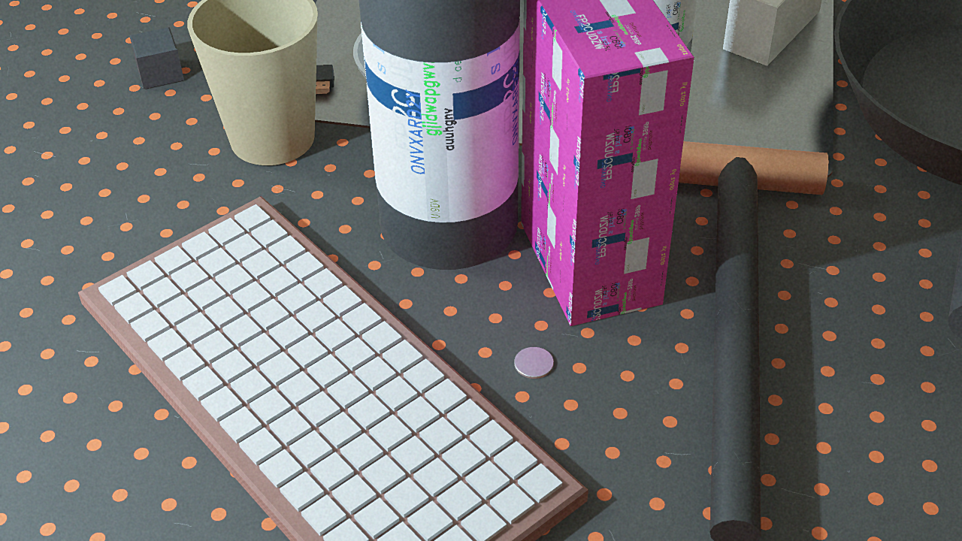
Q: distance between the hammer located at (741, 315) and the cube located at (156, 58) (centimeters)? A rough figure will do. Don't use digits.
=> forty-five centimetres
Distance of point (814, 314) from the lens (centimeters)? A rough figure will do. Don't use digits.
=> seventy-five centimetres
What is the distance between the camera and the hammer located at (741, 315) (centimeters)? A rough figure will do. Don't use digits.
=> seventy-two centimetres
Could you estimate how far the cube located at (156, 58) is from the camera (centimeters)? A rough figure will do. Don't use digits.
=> ninety centimetres
